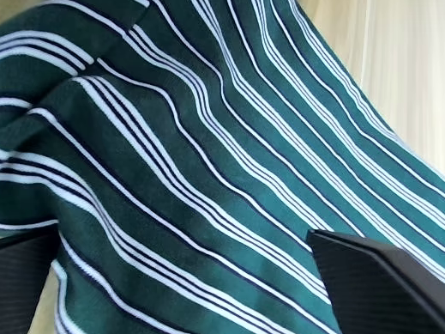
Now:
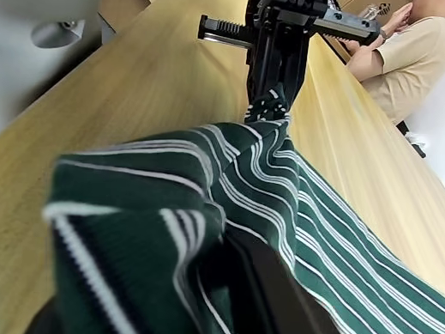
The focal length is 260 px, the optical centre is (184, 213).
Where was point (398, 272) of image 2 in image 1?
[390, 152]
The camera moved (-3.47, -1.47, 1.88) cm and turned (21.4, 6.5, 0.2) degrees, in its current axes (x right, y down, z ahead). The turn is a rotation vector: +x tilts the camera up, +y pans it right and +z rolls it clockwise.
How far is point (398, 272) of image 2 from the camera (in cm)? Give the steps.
Same point in image 1: (390, 152)
Lens distortion: small
With the camera's turn undone = (390, 152) rotated by (-21.4, -6.5, -0.2) degrees = (343, 251)
Shift in x = 343 - 398 = -55 px
Pixels from centre = 343 - 184 = 159 px
Depth = (focal length · move right - pixels from centre · move ahead) / shift = (260 · (-3.47) - 159 · 1.88) / (-55) = (-902.2 - 298.92) / (-55) = -1201.12 / (-55) = 21.8 cm
